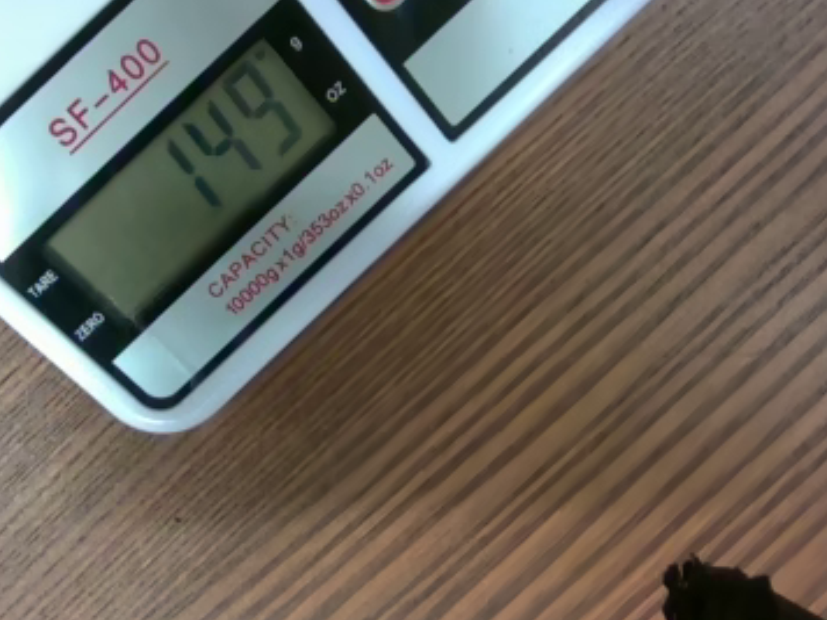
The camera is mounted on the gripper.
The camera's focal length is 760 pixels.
Query: Tell me how wide the display at (187, 191) is. Report lengths in cm. Just the number.
Result: 2.0
Query: Work out how far the display at (187, 191) is from the scale at (156, 105). Report lengths in cm. Just the number.
Result: 1.5
Query: How far does the display at (187, 191) lie from the point of view of this shot (cm)? Just the number.
Result: 13.0
